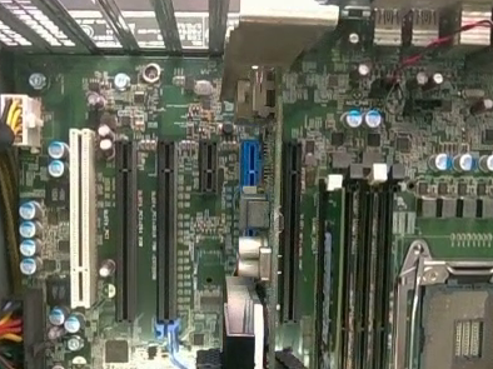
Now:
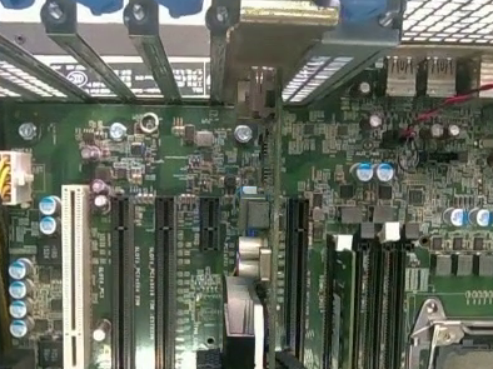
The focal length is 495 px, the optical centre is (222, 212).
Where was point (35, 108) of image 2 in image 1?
[44, 59]
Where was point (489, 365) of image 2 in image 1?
[473, 304]
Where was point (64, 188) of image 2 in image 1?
[72, 131]
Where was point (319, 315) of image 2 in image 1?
[312, 257]
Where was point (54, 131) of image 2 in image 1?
[62, 82]
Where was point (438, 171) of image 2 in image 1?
[424, 120]
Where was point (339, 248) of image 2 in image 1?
[330, 187]
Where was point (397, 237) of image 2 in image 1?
[384, 177]
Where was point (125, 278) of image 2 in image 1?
[129, 219]
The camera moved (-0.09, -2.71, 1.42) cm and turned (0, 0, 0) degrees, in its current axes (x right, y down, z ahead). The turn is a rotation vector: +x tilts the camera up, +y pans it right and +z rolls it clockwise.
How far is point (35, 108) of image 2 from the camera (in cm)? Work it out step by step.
In image 1: (44, 59)
Lens distortion: small
Corrected for the turn = (44, 59) rotated by (0, 0, 0) degrees = (44, 59)
Disparity in y = 59 − 108 = -49 px
Pixels from centre = 59 − 212 = -153 px
Depth = (focal length × move down − pixels from centre × move ahead) ÷ disparity = (495 × (-2.71) − (-153) × 1.42) ÷ (-49) = (-1341.45 − (-217.26)) ÷ (-49) = -1124.19 ÷ (-49) = 22.9 cm
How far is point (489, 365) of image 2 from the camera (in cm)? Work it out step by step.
In image 1: (473, 304)
Lens distortion: small
Corrected for the turn = (473, 304) rotated by (0, 0, 0) degrees = (473, 304)
Disparity in y = 304 − 365 = -61 px
Pixels from centre = 304 − 212 = 92 px
Depth = (focal length × move down − pixels from centre × move ahead) ÷ disparity = (495 × (-2.71) − 92 × 1.42) ÷ (-61) = (-1341.45 − 130.64) ÷ (-61) = -1472.09 ÷ (-61) = 24.1 cm
